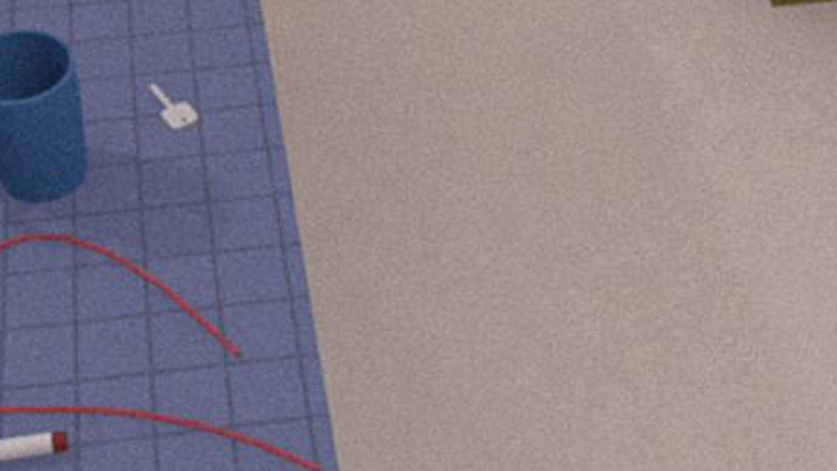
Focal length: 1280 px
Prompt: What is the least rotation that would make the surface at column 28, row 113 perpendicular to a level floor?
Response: Roughly 1 degree

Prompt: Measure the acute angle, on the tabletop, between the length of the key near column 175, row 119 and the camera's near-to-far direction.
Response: Roughly 40 degrees

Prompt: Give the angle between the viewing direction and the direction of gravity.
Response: Roughly 41 degrees

